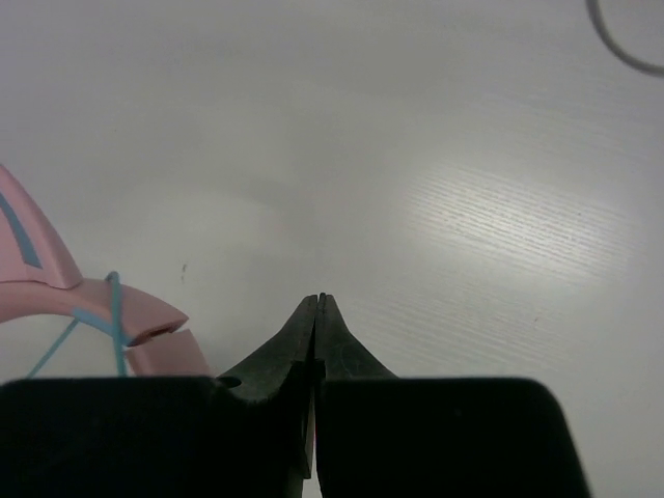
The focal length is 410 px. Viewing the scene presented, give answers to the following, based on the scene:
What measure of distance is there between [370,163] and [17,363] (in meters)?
0.311

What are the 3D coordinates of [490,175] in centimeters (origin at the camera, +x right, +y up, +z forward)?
(10.9, 5.3, 28.4)

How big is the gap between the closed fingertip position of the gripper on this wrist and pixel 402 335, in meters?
0.146

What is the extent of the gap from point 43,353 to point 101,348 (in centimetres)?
4.9

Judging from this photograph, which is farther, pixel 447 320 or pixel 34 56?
pixel 34 56

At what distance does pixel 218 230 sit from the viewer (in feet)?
1.001

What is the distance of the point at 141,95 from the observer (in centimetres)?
32.5

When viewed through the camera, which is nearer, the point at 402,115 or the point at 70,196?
the point at 402,115

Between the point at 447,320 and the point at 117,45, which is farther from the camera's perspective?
the point at 117,45

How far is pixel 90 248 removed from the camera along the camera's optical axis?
0.316 meters

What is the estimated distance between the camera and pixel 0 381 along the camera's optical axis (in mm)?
313

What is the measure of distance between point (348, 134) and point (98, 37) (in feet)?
0.749

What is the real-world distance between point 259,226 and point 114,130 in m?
0.146

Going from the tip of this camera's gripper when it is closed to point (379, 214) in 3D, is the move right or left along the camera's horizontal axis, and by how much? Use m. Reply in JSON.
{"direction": "right", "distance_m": 0.037}

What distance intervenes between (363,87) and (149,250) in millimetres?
202

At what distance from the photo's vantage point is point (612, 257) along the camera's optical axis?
26.8 centimetres

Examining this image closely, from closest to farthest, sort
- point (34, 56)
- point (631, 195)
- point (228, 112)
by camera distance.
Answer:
point (631, 195)
point (228, 112)
point (34, 56)

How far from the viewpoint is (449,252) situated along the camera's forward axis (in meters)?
0.282

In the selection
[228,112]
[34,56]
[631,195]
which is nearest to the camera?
[631,195]

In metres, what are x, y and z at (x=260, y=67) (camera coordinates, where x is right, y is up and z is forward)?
(-0.056, 0.142, 0.315)

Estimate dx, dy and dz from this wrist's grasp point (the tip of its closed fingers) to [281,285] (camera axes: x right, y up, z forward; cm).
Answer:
(-3.2, -0.5, 14.6)

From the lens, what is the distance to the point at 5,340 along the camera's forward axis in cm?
31.7

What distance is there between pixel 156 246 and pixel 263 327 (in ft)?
0.340

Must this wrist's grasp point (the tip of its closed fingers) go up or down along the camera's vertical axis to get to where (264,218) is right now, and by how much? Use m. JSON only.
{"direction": "up", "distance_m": 0.044}

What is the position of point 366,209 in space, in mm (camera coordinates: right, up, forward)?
(23, 31, 293)

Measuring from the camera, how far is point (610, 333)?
10.35 inches

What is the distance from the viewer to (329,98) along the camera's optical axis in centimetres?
30.6
